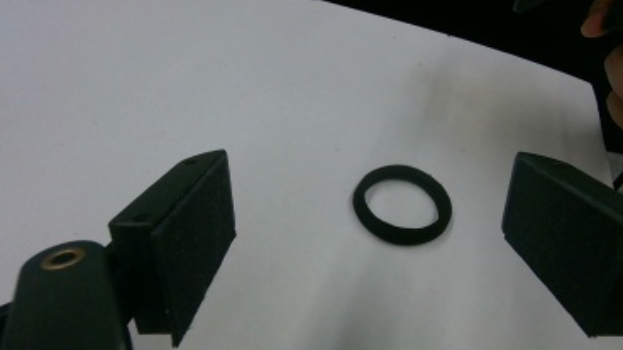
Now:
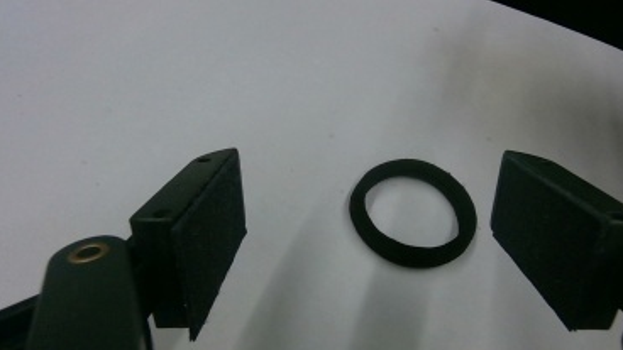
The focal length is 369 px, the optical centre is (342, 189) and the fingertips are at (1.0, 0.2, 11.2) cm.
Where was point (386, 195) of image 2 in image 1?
[381, 193]
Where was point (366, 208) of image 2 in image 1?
[366, 202]
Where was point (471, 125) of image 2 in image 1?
[449, 140]
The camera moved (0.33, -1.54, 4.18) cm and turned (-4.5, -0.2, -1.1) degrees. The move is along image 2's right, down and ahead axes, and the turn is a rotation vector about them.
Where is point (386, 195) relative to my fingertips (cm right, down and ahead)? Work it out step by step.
Match in image 1: (381, 193)
Lens distortion: small
Without the rotation = (381, 193) rotated by (4.5, 0.2, 1.1) degrees = (383, 165)
Disparity in y = 165 - 195 = -30 px
Pixels from centre = 165 - 189 = -24 px
Depth = (focal length × move down - pixels from centre × move ahead) / disparity = (369 × (-1.54) - (-24) × 4.18) / (-30) = (-568.26 - (-100.32)) / (-30) = -467.94 / (-30) = 15.6 cm
Right of the camera = (x - centre x) × depth / focal length = (386 - 342) × 15.6 / 369 = 1.9 cm
Down from the camera = (y - centre y) × depth / focal length = (195 - 189) × 15.6 / 369 = 0.3 cm
From the fingertips = (right, down, depth) - fingertips = (1.9, 0.3, 15.6) - (1.0, 0.2, 11.2) = (0.9, 0.1, 4.4) cm
If I closed now, would that point be between the fingertips? no
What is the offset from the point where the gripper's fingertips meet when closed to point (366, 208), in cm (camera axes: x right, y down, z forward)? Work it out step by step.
Match in image 1: (366, 202)
Lens distortion: small
Without the rotation = (366, 202) rotated by (4.5, 0.2, 1.1) degrees = (367, 173)
Disparity in y = 173 - 208 = -35 px
Pixels from centre = 173 - 189 = -16 px
Depth = (focal length × move down - pixels from centre × move ahead) / disparity = (369 × (-1.54) - (-16) × 4.18) / (-35) = (-568.26 - (-66.88)) / (-35) = -501.38 / (-35) = 14.3 cm
Right of the camera = (x - centre x) × depth / focal length = (366 - 342) × 14.3 / 369 = 0.9 cm
Down from the camera = (y - centre y) × depth / focal length = (208 - 189) × 14.3 / 369 = 0.7 cm
From the fingertips = (right, down, depth) - fingertips = (0.9, 0.7, 14.3) - (1.0, 0.2, 11.2) = (-0.1, 0.5, 3.1) cm
If I closed now, would that point be between the fingertips? no
